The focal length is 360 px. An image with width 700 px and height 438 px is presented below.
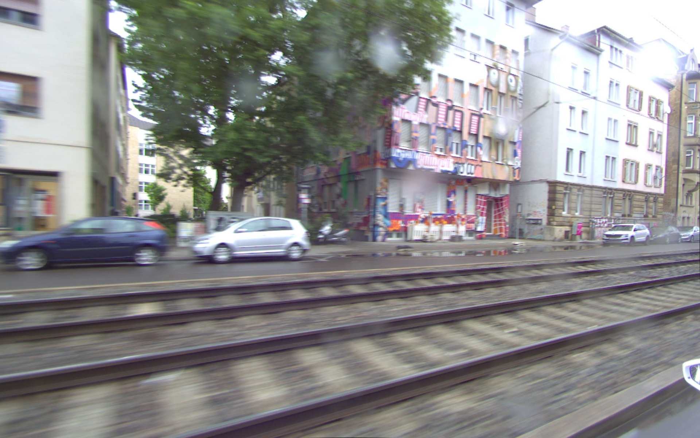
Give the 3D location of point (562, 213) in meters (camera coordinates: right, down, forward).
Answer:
(16.77, -0.65, 28.76)

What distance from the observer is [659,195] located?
40.6 metres

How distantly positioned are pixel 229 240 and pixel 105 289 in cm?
551

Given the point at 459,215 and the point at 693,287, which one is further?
the point at 459,215

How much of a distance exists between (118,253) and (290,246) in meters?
5.31

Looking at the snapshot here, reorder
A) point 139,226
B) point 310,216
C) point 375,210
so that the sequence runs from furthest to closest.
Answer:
1. point 310,216
2. point 375,210
3. point 139,226

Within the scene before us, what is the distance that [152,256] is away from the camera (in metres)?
11.0

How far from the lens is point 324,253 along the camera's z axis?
15649 millimetres

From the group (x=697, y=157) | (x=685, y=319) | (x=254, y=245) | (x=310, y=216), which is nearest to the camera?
(x=685, y=319)

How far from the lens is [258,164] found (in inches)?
738

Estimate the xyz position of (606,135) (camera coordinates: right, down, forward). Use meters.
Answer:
(22.21, -7.22, 31.35)

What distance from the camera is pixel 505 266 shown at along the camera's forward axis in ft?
35.2

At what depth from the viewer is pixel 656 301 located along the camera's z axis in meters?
7.00

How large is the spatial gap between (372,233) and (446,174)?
23.4ft

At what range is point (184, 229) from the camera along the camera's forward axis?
16184 mm

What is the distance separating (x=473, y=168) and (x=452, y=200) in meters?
2.56

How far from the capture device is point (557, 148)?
28.0m

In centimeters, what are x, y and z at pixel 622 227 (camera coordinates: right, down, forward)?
(1988, 39, 2640)

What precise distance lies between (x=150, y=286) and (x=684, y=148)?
182 feet

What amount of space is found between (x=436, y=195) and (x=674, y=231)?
22.4m

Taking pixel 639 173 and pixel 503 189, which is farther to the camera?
pixel 639 173

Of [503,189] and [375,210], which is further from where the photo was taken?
[503,189]

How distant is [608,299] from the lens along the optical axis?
692 cm
